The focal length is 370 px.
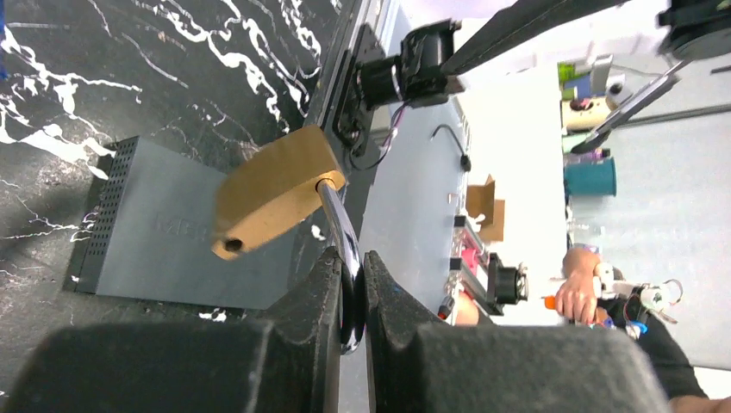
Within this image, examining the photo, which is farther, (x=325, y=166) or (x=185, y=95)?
(x=185, y=95)

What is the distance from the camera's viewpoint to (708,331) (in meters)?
1.96

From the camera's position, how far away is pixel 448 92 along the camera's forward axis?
0.46 m

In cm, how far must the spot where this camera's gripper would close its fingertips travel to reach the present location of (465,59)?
9.6

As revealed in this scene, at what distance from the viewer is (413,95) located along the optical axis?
0.47 m

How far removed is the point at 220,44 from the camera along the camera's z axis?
0.32m

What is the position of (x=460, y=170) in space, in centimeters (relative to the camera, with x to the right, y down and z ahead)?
(26.0, -10.0, 95.0)

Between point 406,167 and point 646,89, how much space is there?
0.45m

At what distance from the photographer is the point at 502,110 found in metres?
2.70

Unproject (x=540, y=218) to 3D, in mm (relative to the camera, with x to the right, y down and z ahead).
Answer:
(1147, 56, 2337)

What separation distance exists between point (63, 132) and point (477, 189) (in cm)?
231.3

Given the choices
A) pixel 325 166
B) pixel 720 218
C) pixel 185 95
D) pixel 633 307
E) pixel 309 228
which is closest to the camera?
pixel 325 166

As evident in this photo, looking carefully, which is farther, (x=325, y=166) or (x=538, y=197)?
(x=538, y=197)

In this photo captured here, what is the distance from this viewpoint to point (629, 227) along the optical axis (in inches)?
90.43

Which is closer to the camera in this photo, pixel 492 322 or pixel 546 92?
pixel 492 322

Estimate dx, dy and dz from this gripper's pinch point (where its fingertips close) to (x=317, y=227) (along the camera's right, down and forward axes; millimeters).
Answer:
(-45, 3, 282)

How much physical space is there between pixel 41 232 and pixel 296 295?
198 millimetres

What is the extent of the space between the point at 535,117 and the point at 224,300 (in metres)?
2.76

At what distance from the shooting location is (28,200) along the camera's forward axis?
0.20 m

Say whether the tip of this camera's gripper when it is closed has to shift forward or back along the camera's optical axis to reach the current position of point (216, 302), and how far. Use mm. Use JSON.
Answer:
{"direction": "forward", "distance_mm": 126}

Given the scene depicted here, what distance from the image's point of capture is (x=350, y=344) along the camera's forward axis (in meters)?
0.11

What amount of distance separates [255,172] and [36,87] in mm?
156

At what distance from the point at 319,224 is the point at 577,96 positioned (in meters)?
2.89

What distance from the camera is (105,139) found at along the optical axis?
0.24 metres

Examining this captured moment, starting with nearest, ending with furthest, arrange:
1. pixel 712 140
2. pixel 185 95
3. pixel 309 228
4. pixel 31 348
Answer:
pixel 31 348, pixel 185 95, pixel 309 228, pixel 712 140

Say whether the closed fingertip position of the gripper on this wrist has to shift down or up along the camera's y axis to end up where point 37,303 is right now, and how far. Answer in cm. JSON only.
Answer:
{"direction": "down", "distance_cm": 3.4}

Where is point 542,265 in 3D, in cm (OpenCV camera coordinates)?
(111.1, 33.5, 224.1)
